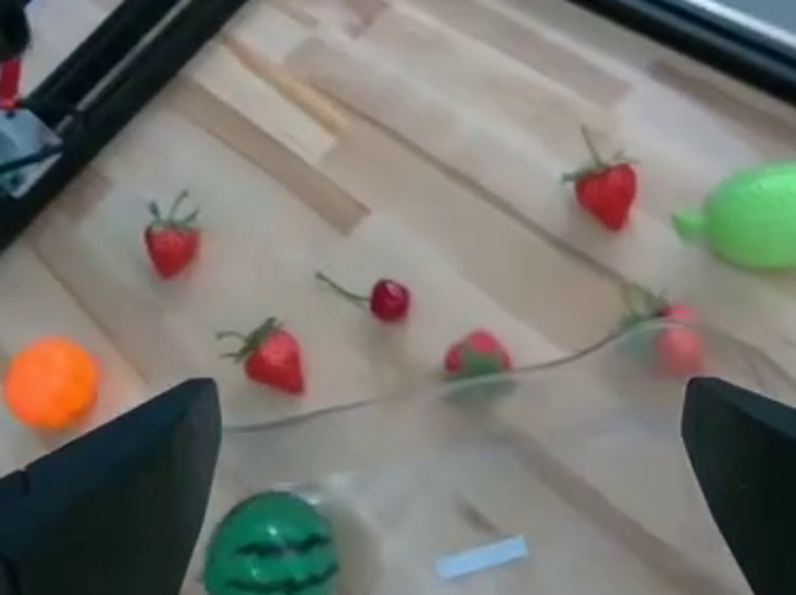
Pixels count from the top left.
Seen from the wrist camera, is moving the striped watermelon toward the orange fruit at pixel (52,374) a move to the right or to the left? Format: JSON
Answer: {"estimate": "left"}
Which way in the image, up or down, should the robot move the striped watermelon to put it at the orange fruit at pixel (52,374)? Format: JSON
Answer: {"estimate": "up"}
